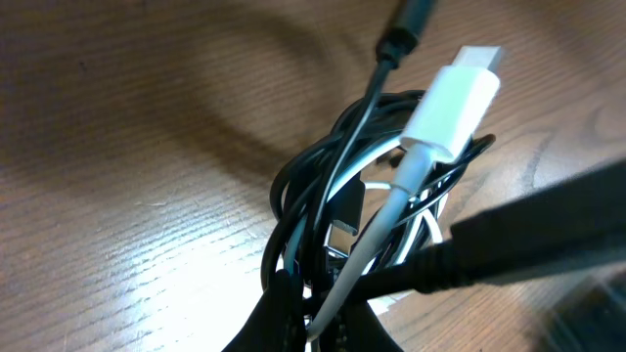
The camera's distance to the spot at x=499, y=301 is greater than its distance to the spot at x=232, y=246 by 4.0 inches.
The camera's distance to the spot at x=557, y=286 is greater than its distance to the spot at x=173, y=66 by 6.2 inches.
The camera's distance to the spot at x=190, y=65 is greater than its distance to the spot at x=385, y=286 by 3.3 inches.
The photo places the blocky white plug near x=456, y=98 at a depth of 3.1 inches.
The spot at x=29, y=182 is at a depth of 5.3 inches.
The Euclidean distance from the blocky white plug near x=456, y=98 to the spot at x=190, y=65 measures 5.0 inches.
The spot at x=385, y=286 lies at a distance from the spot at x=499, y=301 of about 10.4 inches.
